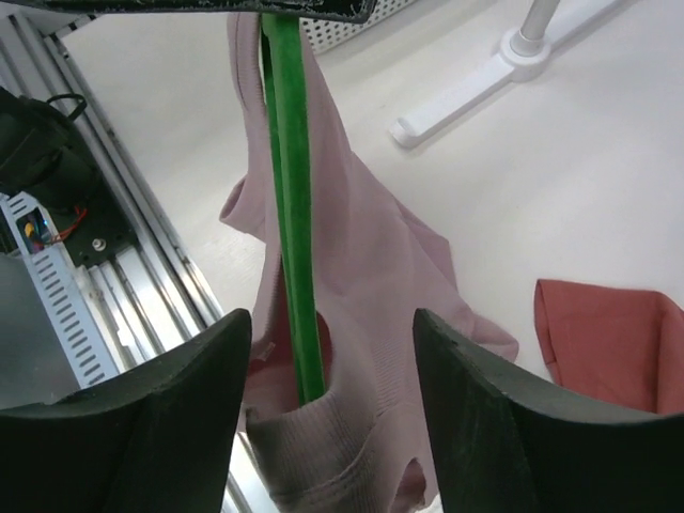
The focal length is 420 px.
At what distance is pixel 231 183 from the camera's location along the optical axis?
1.546 ft

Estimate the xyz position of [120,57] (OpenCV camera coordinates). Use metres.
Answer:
(-0.289, -0.264, 0.539)

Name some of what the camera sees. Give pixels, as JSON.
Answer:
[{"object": "thin bright-green triangular hanger", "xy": [290, 160]}]

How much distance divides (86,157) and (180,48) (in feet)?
0.611

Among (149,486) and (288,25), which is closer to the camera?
(149,486)

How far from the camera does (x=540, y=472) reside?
0.196 feet

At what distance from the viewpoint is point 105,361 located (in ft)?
1.367

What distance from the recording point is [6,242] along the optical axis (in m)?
0.465

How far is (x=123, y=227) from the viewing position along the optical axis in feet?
1.488

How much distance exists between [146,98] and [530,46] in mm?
454

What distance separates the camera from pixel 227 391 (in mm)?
117

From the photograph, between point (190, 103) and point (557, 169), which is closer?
point (557, 169)

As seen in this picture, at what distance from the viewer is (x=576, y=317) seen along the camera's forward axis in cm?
39.3

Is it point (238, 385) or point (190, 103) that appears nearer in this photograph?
point (238, 385)

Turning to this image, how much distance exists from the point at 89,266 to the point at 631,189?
0.582m

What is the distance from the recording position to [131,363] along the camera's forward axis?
41.6 centimetres

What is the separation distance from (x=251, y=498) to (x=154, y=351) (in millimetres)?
169

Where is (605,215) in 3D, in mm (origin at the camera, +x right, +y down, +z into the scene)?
(273, -46, 430)
